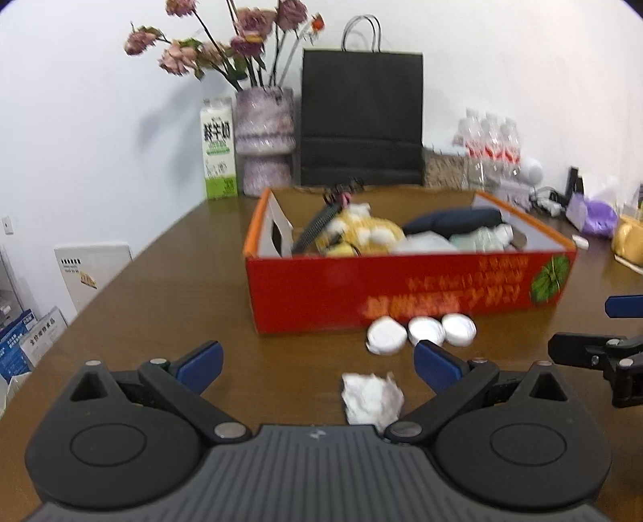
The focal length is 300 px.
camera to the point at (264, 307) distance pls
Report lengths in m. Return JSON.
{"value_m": 0.222}

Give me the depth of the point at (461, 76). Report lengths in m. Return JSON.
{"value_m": 0.576}

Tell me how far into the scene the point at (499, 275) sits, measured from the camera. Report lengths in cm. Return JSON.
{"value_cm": 22.7}

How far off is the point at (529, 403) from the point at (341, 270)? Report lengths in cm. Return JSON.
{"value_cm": 16.0}

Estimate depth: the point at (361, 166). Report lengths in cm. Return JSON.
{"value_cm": 59.7}

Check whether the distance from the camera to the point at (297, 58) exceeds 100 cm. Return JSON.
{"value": false}

